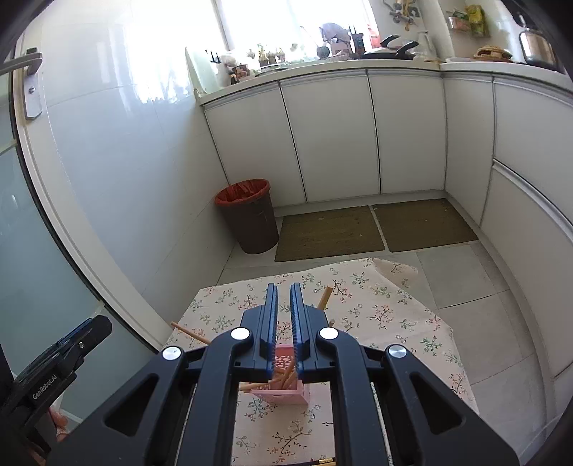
<question>Along the viewing direction, how far away is the spot at x=342, y=277? Answer in cm.</question>
<answer>47.5 cm</answer>
<question>Can you tell if the spot at x=253, y=74 is more than 80 cm away from the camera? (Y/N)</question>
<answer>Y</answer>
<question>Which is farther out, the spot at x=283, y=145 or the spot at x=194, y=153?</question>
<answer>the spot at x=283, y=145</answer>
<question>What depth does the camera see the spot at x=435, y=225 at? Answer in cm.</question>
<answer>90.5 cm</answer>
<question>quick check: the spot at x=184, y=257 or the spot at x=210, y=275 closer to cam?</question>
<answer>the spot at x=184, y=257</answer>
<question>Between the spot at x=435, y=225 and the spot at x=283, y=145, what's the distance? Answer in cm.</question>
<answer>85.2 cm</answer>
